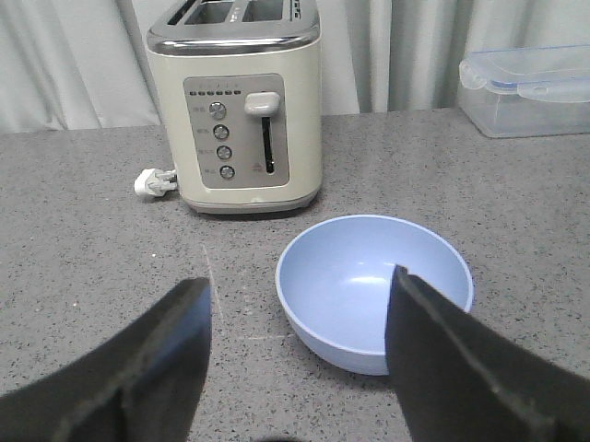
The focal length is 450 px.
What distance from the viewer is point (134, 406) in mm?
73

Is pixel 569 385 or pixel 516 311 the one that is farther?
pixel 516 311

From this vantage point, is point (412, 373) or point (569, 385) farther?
point (412, 373)

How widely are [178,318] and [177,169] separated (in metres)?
0.365

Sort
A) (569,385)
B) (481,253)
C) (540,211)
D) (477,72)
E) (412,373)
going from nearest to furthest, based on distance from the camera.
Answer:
(569,385), (412,373), (481,253), (540,211), (477,72)

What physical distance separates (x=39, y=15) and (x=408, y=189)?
515 millimetres

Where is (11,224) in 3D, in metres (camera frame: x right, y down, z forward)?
(-0.301, 0.025, 0.482)

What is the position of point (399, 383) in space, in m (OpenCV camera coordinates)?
(0.024, 0.043, 0.107)

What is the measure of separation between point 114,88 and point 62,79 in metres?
0.072

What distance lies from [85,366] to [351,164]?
0.491 meters

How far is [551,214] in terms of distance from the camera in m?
0.450

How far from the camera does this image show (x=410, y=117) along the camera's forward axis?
0.649 m

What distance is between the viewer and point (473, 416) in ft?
0.245

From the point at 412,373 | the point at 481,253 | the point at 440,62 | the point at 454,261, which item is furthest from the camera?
the point at 440,62

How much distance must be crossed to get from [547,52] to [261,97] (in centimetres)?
47.0

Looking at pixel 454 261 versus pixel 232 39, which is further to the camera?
pixel 232 39

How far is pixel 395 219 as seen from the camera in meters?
0.364

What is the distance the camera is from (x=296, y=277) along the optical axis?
346 mm

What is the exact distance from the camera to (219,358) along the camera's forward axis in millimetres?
331

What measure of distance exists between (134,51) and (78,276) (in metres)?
0.342

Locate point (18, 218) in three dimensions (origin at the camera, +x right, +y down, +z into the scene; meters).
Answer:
(-0.297, 0.019, 0.490)

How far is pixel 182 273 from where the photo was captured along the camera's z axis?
40.5 cm

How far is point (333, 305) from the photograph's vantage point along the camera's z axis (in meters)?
0.358
